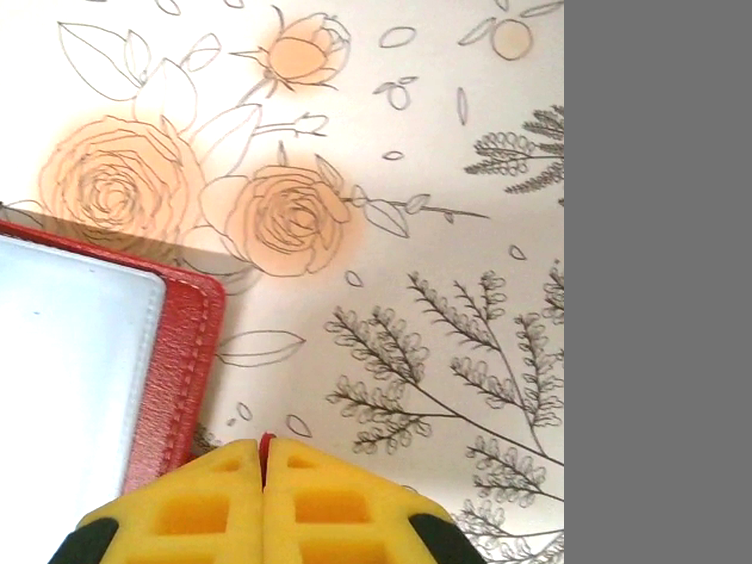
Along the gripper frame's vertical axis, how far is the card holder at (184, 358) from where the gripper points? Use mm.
11 up

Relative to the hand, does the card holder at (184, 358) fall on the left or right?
left

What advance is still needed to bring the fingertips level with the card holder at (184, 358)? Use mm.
22

